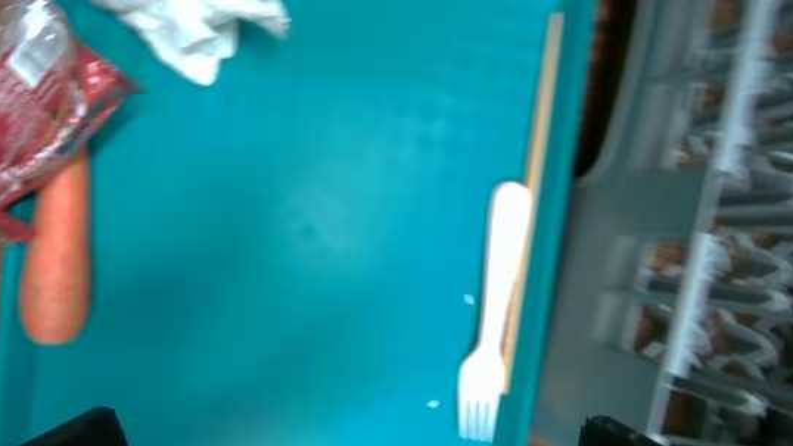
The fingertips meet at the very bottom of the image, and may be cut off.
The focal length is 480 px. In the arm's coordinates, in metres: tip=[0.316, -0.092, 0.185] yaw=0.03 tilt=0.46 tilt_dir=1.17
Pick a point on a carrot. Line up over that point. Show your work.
Carrot: at (58, 281)
Spot straight below the gripper: (285, 310)
Error right in the picture ≈ -0.112 m
Error up in the picture ≈ 0.018 m
Picture right, in the arm's axes = (cos(yaw), sin(yaw)) = (cos(0.03), sin(0.03)) = (1.000, 0.030)
Picture up, in the arm's axes = (-sin(yaw), cos(yaw)) = (-0.030, 1.000)
Move = error right × picture right + error up × picture up = -0.112 × (1.000, 0.030) + 0.018 × (-0.030, 1.000) = (-0.113, 0.015) m
New position = tip + move = (0.316, -0.092) + (-0.113, 0.015) = (0.203, -0.077) m
Distance to move = √((-0.113)² + 0.015²) = 0.114 m
Lined up to begin with (within 0.02 m)? 0.114 ≥ 0.02, so no
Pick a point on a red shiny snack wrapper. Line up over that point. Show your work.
Red shiny snack wrapper: at (37, 93)
Spot straight below the gripper: (285, 310)
Error right in the picture ≈ -0.114 m
Error up in the picture ≈ 0.105 m
Picture right, in the arm's axes = (cos(yaw), sin(yaw)) = (cos(0.03), sin(0.03)) = (1.000, 0.030)
Picture up, in the arm's axes = (-sin(yaw), cos(yaw)) = (-0.030, 1.000)
Move = error right × picture right + error up × picture up = -0.114 × (1.000, 0.030) + 0.105 × (-0.030, 1.000) = (-0.117, 0.102) m
New position = tip + move = (0.316, -0.092) + (-0.117, 0.102) = (0.199, 0.010) m
Distance to move = √((-0.117)² + 0.102²) = 0.155 m
Lined up to begin with (within 0.02 m)? 0.155 ≥ 0.02, so no
